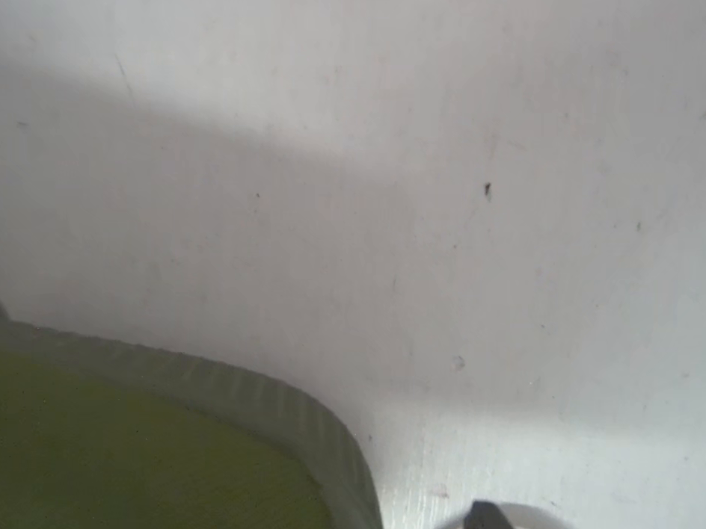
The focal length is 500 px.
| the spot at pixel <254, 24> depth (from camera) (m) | 0.116 |
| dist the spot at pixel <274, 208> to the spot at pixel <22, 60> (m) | 0.070 |
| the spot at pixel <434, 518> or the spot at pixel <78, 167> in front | spot at pixel <78, 167> |
